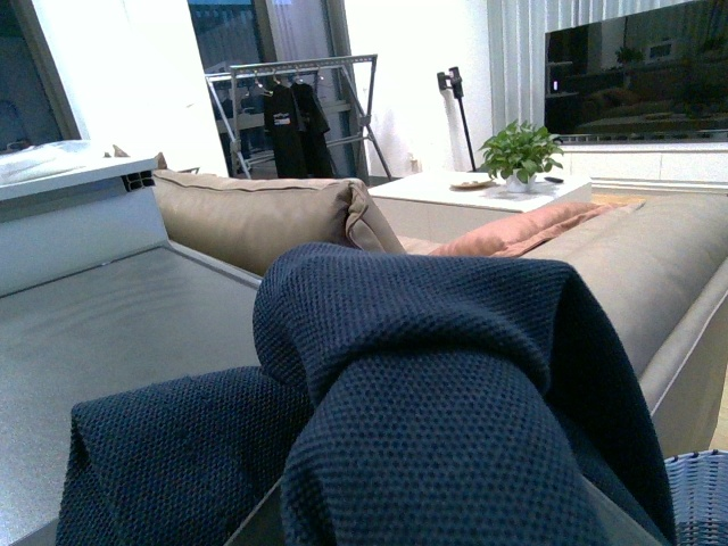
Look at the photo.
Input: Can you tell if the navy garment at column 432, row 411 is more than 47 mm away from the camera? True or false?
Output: true
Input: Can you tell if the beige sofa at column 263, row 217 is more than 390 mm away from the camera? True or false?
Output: true
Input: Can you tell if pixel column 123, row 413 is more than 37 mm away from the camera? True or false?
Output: true
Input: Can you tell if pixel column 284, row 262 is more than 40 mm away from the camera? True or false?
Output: true
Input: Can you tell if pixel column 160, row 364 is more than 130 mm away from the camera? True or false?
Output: true
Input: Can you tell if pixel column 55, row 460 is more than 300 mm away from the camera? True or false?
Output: false
